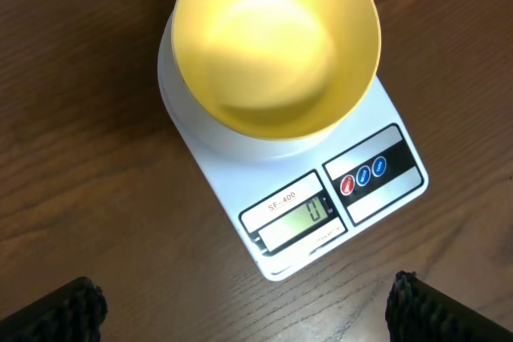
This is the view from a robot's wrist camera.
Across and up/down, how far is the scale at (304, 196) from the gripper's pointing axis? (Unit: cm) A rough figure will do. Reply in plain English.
The in-plane displacement from the gripper axis to the scale at (304, 196) amounts to 4cm right and 4cm down.
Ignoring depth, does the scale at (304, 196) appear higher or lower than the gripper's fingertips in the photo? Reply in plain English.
The scale at (304, 196) is higher in the photo.
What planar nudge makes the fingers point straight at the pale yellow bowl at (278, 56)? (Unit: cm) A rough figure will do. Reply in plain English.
Depth aside, aligning with the pale yellow bowl needs a move of 2cm right and 5cm up.
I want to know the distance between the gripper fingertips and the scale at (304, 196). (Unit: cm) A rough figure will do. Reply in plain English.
The separation between the fingertips and the scale measures 16cm.
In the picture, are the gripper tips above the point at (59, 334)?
Yes.
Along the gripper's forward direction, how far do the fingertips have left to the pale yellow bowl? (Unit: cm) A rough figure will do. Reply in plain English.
Depth-wise, along the approach, the pale yellow bowl lies in front of the fingers by 17cm.
